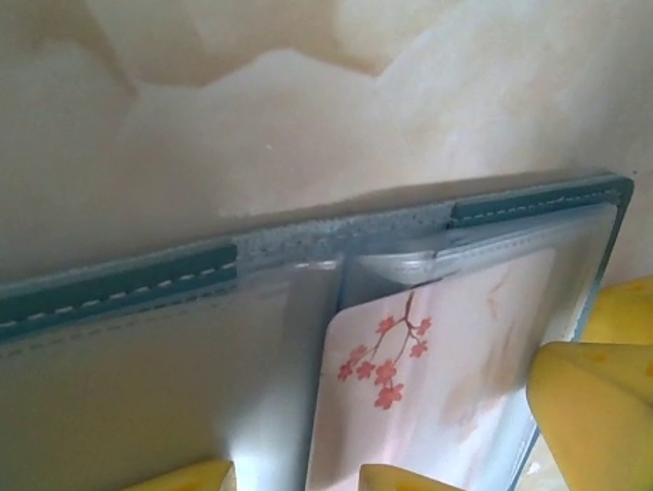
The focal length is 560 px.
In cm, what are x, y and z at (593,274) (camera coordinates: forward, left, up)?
(13.7, -6.4, -0.7)

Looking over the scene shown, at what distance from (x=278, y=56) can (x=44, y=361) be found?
0.048 m

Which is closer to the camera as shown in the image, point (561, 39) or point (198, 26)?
point (198, 26)

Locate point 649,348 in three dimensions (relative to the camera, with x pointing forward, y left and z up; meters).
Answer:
(0.107, -0.060, -0.019)

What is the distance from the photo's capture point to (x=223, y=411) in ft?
0.281

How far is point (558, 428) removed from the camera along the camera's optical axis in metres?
0.117

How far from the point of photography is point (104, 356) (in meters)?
0.072

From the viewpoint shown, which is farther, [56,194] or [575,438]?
[575,438]

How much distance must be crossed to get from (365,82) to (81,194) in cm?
4.1

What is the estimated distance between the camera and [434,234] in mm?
95

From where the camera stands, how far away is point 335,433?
0.098 m

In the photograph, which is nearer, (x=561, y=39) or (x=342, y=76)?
(x=342, y=76)

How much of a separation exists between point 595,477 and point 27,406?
0.098 m

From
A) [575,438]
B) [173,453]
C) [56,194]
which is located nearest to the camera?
[56,194]

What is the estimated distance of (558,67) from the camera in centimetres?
10.3

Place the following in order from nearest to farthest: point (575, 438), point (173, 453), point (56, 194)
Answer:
1. point (56, 194)
2. point (173, 453)
3. point (575, 438)

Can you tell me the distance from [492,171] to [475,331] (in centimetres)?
3.1

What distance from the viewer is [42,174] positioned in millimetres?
59

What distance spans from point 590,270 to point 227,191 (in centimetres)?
9.6

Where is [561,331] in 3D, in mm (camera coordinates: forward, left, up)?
(138, -57, -21)

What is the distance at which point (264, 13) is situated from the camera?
67 millimetres

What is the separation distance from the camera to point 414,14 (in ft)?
0.262

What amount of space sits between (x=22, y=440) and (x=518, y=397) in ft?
0.362
